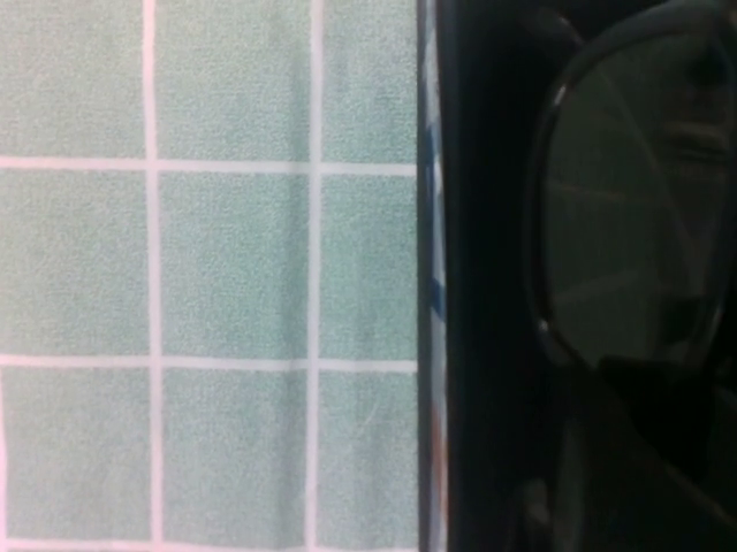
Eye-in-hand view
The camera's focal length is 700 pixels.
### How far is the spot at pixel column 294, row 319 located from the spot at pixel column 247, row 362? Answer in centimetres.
1.6 cm

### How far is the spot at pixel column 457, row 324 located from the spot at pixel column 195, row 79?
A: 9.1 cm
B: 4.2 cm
A

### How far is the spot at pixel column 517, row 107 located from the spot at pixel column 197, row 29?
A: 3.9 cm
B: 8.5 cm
B

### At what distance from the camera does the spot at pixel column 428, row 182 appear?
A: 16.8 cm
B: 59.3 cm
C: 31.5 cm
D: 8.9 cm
A

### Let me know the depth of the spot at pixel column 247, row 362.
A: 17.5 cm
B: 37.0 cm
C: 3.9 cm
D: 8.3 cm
A

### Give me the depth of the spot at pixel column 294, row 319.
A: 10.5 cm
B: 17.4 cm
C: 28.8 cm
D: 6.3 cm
B

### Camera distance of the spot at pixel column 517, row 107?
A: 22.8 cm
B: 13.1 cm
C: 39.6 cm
B

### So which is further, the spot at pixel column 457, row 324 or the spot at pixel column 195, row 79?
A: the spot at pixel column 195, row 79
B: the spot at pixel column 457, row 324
A

